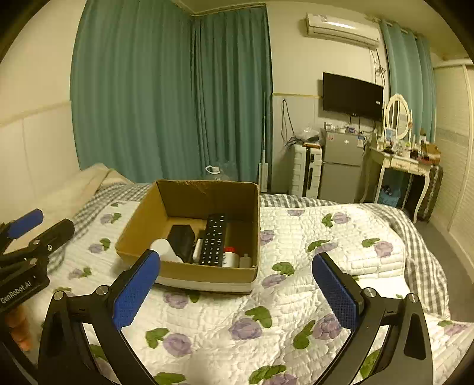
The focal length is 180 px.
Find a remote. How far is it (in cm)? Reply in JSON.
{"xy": [214, 233], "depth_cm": 33.6}
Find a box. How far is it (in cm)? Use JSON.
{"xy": [171, 202], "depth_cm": 40.0}
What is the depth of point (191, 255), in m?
0.318
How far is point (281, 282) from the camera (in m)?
0.274
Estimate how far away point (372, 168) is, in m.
1.581
